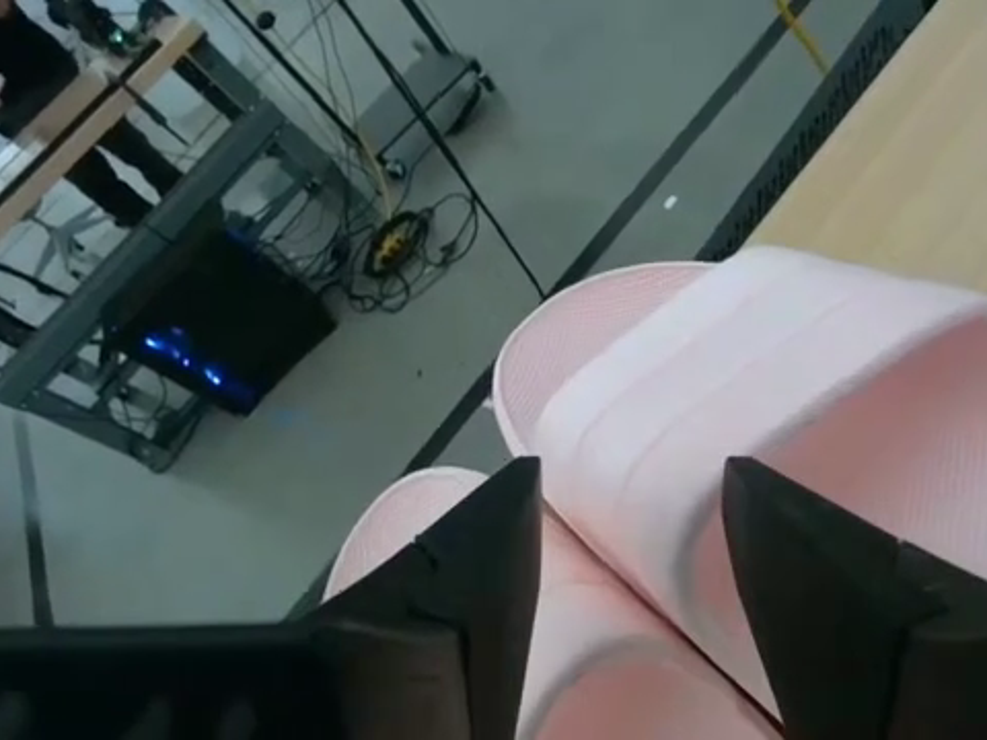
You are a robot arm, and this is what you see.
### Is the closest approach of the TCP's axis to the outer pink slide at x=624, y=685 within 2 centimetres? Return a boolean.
false

